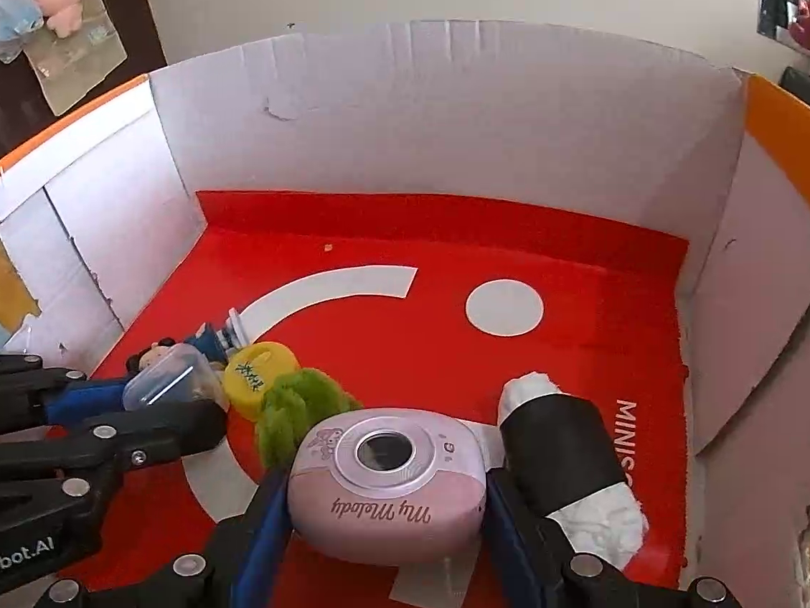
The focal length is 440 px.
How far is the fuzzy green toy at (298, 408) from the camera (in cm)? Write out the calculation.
Real size ≈ 3.2 cm
Edge pixels: (256, 443), (334, 380)
Apparent size = √((334 - 256)² + (443 - 380)²) = 100 px
Depth = focal length × real size / apparent size = 440 × 3.2 / 100 = 14.1 cm
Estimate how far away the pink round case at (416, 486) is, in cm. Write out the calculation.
Real size ≈ 4.9 cm
Edge pixels: (288, 486), (485, 486)
Apparent size = 485 - 288 = 197 px
Depth = focal length × real size / apparent size = 440 × 4.9 / 197 = 10.9 cm
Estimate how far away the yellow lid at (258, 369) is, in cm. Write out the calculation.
Real size ≈ 2.8 cm
Edge pixels: (231, 404), (279, 344)
Apparent size = √((279 - 231)² + (404 - 344)²) = 77 px
Depth = focal length × real size / apparent size = 440 × 2.8 / 77 = 16.0 cm
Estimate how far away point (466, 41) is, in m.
0.127
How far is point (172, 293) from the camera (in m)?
0.210
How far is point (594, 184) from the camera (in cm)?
14.9
